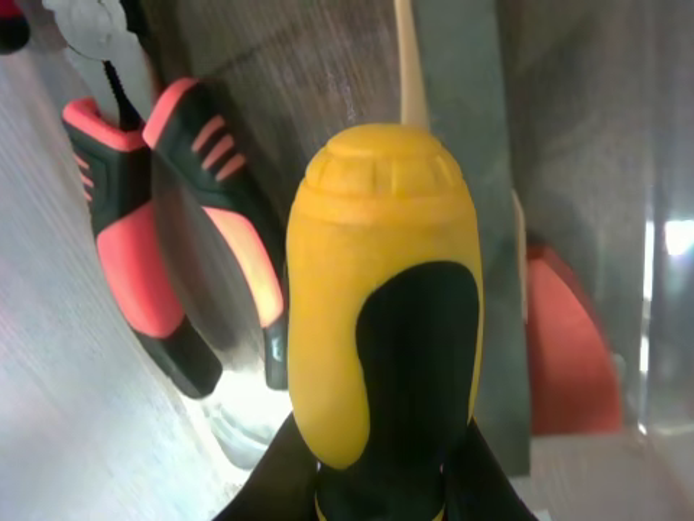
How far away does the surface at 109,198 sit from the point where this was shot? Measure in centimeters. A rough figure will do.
I'd say 12 centimeters.
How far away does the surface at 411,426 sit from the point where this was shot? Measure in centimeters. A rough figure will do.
I'd say 7 centimeters.
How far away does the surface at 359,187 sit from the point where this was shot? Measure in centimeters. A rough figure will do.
I'd say 7 centimeters.
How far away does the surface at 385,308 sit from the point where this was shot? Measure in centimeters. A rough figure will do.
I'd say 7 centimeters.
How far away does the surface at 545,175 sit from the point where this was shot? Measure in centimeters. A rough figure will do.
I'd say 13 centimeters.
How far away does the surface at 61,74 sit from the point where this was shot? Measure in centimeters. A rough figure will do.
I'd say 13 centimeters.
